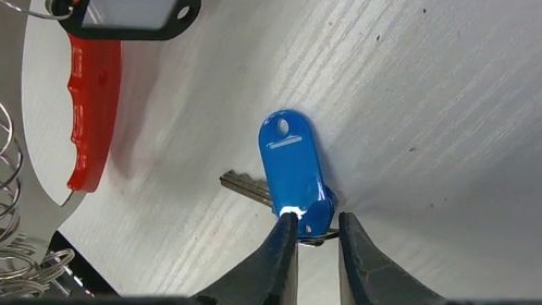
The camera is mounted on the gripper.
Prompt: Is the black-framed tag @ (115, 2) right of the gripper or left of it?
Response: Left

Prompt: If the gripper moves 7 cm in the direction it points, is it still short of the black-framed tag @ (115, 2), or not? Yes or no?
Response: No

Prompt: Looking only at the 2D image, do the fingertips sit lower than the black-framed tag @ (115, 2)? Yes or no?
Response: Yes

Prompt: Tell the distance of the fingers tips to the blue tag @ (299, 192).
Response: Approx. 1.3 cm

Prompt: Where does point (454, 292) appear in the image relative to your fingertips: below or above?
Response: Below

